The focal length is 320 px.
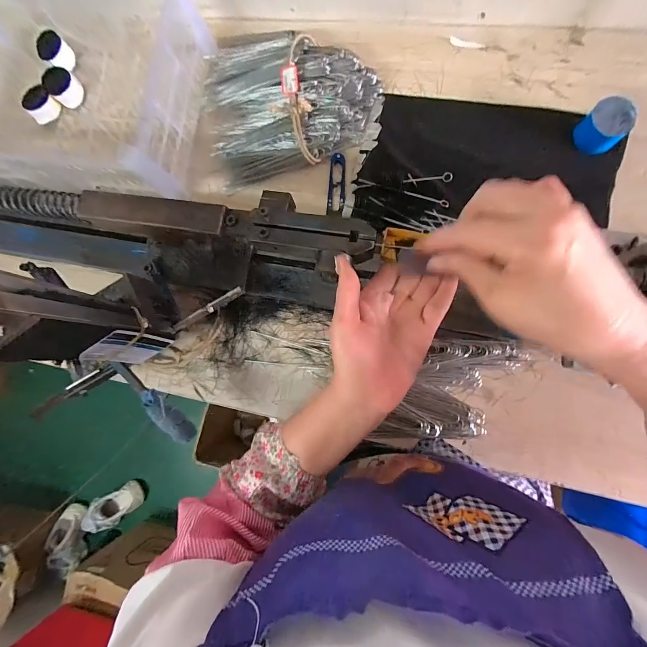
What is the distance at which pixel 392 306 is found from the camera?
28.2 cm

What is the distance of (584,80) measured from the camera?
16.44 inches

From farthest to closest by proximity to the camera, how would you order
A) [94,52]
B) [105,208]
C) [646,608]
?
1. [94,52]
2. [105,208]
3. [646,608]

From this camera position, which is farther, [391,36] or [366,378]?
[391,36]

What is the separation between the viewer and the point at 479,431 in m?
0.385

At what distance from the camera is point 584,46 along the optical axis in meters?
0.424

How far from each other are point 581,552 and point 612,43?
59.4 cm

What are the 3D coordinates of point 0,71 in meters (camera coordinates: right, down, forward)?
(-0.531, -0.415, 0.524)

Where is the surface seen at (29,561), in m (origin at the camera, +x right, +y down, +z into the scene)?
(-0.957, 0.776, 1.035)

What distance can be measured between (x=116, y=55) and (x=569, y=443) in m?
0.847

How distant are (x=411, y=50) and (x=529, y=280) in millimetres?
469

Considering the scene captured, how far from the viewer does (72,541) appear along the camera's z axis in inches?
44.27

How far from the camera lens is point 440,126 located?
0.450 m

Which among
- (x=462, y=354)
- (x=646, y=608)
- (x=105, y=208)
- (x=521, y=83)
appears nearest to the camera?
(x=646, y=608)

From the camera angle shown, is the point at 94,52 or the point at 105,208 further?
the point at 94,52

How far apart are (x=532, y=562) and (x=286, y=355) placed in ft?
1.071

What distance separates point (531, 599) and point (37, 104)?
81.8 cm

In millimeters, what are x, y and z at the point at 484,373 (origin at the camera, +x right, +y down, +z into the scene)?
(205, 64, 406)

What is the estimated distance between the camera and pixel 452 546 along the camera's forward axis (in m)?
0.205

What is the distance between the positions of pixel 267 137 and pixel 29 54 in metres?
0.490

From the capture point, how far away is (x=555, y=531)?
0.691 ft

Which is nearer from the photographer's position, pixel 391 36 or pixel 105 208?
pixel 105 208

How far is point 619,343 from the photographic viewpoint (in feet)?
0.558
